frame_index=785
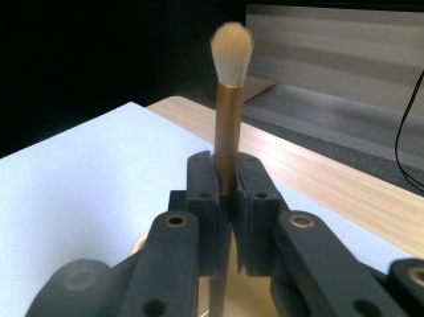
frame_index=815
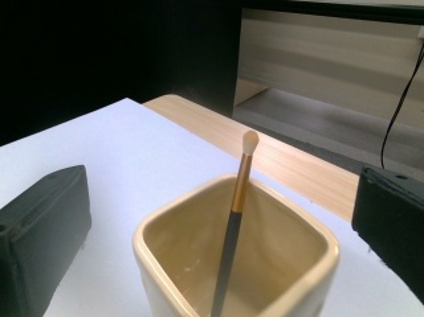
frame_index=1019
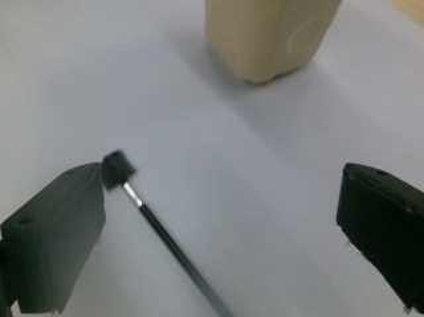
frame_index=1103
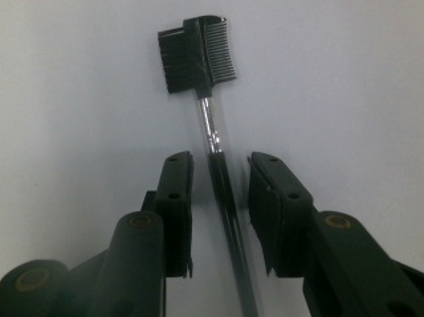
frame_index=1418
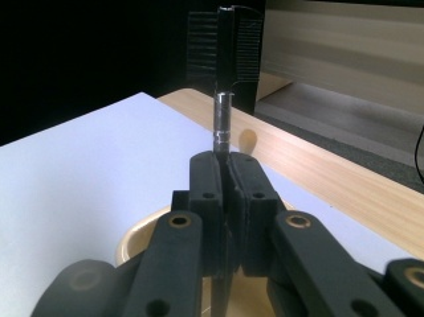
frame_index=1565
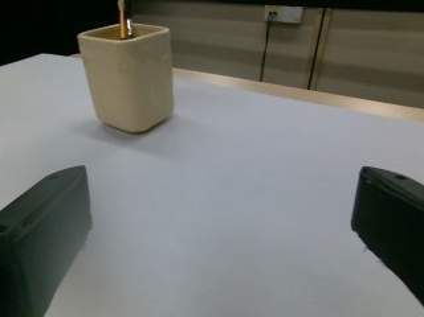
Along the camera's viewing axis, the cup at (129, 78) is 30.0 cm out.
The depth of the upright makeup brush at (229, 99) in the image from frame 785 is 8.3 cm.
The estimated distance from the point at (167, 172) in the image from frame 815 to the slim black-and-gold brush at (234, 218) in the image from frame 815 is 20.8 cm.
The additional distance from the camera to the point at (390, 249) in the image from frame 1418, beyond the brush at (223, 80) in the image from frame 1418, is 15.5 cm.
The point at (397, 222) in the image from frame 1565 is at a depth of 7.3 cm.
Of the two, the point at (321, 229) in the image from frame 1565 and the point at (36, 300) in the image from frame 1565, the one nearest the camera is the point at (36, 300) in the image from frame 1565.
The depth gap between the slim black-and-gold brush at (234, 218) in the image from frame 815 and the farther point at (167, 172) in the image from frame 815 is 19.5 cm.
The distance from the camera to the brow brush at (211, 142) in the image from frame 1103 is 10.9 cm.
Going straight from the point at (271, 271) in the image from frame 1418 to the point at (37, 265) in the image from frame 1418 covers 25.3 cm.
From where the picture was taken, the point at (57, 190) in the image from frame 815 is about 7.1 cm away.
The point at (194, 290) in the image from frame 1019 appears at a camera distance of 17.8 cm.
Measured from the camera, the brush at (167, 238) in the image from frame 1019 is 19.1 cm away.
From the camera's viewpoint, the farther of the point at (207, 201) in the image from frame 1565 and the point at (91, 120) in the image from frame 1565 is the point at (91, 120) in the image from frame 1565.
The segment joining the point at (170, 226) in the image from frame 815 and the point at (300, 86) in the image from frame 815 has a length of 145.0 cm.
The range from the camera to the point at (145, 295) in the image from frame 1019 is 17.5 cm.
